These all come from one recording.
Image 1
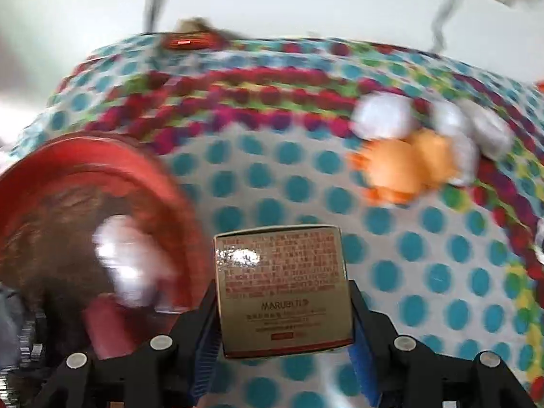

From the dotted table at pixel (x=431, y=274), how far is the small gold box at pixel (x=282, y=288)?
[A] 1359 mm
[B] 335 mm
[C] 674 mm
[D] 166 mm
D
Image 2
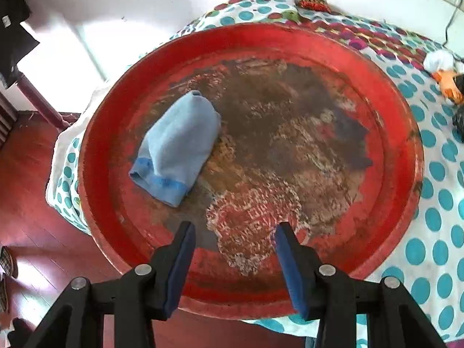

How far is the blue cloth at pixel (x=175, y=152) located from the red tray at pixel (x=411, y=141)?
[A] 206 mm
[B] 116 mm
A
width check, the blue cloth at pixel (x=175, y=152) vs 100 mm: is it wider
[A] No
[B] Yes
A
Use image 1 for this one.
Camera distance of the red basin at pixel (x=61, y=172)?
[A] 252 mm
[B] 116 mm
A
